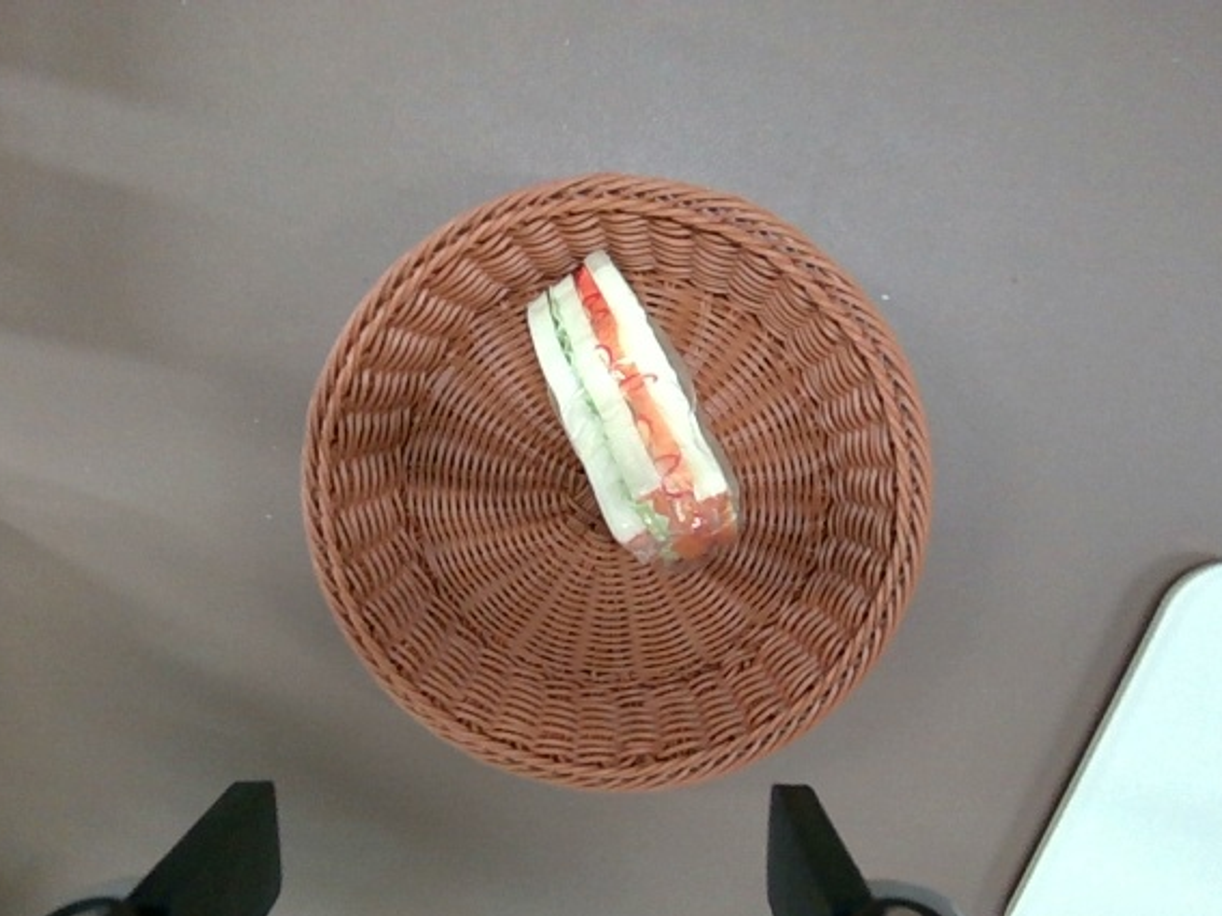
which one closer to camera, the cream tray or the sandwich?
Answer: The sandwich.
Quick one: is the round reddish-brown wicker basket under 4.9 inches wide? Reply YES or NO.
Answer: NO.
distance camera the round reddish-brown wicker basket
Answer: Approx. 17.1 inches.
